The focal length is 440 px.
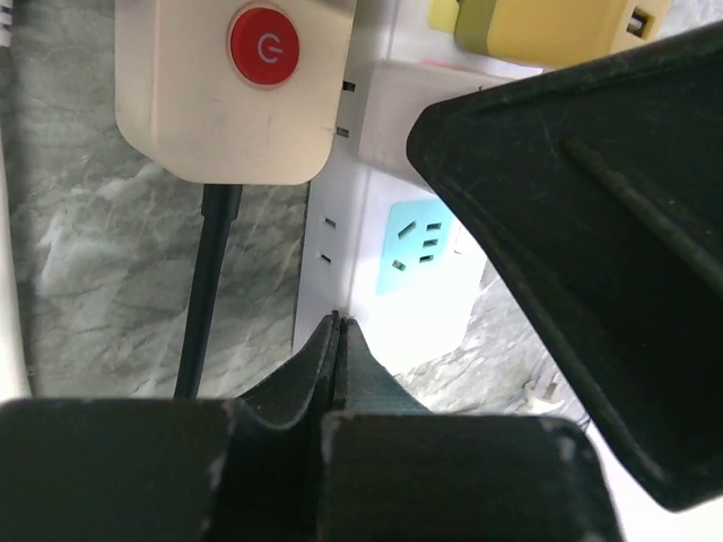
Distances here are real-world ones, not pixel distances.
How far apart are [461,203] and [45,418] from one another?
7.3 cm

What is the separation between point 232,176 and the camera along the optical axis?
0.338 feet

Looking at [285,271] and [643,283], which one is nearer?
[643,283]

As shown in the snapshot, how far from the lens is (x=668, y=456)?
5.7 centimetres

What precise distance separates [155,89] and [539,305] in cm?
8.2

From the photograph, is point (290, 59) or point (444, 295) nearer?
point (290, 59)

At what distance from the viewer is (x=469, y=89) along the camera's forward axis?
97mm

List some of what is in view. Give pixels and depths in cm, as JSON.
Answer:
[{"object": "red button", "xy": [264, 46], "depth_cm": 9.4}]

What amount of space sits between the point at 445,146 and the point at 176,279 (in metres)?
0.092

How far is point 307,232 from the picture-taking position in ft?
0.507

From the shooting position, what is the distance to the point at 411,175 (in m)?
0.111

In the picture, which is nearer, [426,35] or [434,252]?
[426,35]

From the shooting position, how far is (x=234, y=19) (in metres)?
0.089

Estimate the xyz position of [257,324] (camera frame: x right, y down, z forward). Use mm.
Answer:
(-38, 19, 165)

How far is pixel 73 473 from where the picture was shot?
31 millimetres

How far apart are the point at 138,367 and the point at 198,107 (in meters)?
0.090

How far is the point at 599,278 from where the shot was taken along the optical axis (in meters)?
0.070

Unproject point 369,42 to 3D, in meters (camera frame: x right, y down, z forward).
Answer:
(0.003, -0.059, 0.113)
